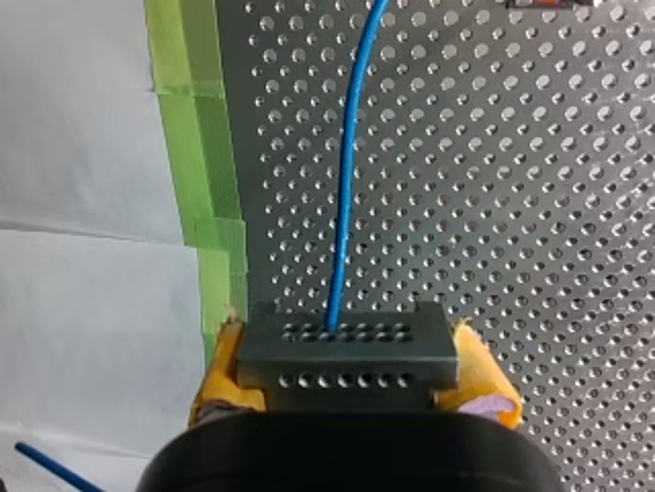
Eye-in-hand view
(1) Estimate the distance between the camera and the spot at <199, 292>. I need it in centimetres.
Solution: Roughly 51.1 cm.
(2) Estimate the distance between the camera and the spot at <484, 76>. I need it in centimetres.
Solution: Roughly 40.4 cm.
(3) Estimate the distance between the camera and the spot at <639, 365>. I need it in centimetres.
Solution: Roughly 47.2 cm.
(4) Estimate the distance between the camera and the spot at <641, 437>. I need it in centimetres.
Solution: Roughly 49.7 cm.
